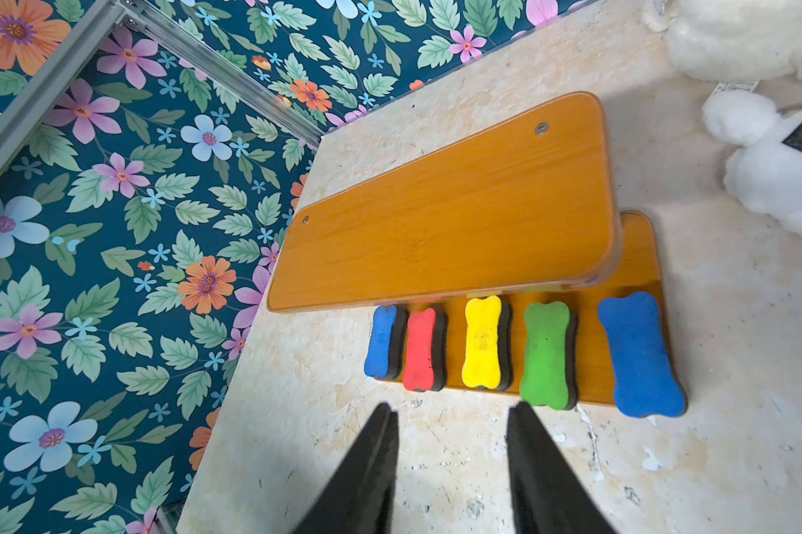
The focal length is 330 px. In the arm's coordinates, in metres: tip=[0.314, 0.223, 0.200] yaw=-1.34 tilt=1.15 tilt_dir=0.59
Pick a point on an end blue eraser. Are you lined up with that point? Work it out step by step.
End blue eraser: at (639, 351)
Spot straight below the gripper: (620, 442)
Error right in the picture ≈ 0.030 m
Error up in the picture ≈ 0.044 m
Picture right, in the arm's axes = (cos(yaw), sin(yaw)) = (cos(-1.34), sin(-1.34)) = (0.229, -0.973)
Picture up, in the arm's axes = (-sin(yaw), cos(yaw)) = (0.973, 0.229)
Move = error right × picture right + error up × picture up = 0.030 × (0.229, -0.973) + 0.044 × (0.973, 0.229) = (0.050, -0.019) m
Goal = tip + move = (0.314, 0.223) + (0.050, -0.019) = (0.364, 0.204) m
Length of the move = √(0.050² + (-0.019)²) = 0.053 m
Lined up (within 0.02 m)? 0.053 ≥ 0.02, so no
